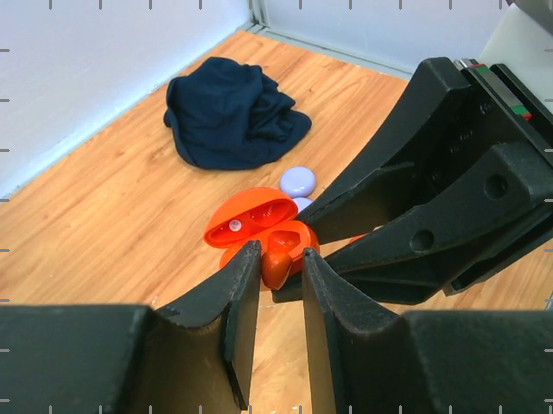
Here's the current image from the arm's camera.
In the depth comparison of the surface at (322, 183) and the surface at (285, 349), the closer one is the surface at (285, 349).
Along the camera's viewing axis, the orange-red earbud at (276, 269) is 149 millimeters out.
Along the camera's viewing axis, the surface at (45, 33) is 517 millimeters out.
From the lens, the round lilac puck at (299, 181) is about 457 millimeters away.
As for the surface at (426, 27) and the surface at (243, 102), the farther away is the surface at (426, 27).
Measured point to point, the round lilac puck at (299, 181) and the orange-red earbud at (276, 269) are 316 millimeters apart.
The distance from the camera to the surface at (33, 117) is 557 millimeters.
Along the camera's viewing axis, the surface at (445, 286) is 157 millimeters out.
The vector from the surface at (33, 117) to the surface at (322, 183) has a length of 493 millimeters.
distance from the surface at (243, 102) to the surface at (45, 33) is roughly 343 millimeters
